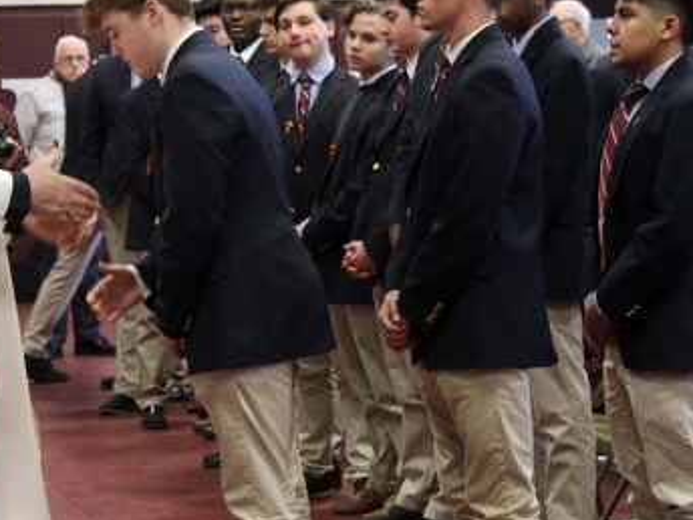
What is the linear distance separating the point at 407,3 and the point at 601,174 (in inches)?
74.2

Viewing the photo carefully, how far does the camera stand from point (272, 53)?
8.70 metres

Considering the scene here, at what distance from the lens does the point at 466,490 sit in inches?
193

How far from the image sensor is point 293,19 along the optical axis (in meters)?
7.80

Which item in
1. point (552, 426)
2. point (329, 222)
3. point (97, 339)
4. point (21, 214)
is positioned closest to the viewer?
point (21, 214)

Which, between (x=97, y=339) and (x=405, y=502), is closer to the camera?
(x=405, y=502)

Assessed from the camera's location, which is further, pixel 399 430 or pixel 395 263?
pixel 399 430

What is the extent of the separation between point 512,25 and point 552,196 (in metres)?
0.58

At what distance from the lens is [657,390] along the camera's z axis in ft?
15.9

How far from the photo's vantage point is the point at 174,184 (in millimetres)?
4597

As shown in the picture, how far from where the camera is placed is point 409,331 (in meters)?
4.80

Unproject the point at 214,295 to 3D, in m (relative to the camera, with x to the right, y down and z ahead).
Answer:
(-0.33, 0.09, 4.65)

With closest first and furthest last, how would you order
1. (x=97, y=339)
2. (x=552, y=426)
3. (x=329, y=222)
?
(x=552, y=426), (x=329, y=222), (x=97, y=339)

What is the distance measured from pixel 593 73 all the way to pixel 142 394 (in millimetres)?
3382

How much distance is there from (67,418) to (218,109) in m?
5.00

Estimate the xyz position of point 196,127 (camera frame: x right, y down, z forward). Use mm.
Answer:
(-373, -328, 4585)

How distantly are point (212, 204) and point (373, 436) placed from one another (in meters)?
2.97

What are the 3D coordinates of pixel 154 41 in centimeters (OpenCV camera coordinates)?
(-50, -56, 475)

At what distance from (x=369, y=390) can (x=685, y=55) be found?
111 inches

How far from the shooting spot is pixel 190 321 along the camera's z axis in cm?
471

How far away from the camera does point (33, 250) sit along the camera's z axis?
12.8 m

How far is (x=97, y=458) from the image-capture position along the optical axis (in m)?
8.34

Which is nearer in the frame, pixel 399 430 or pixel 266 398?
pixel 266 398
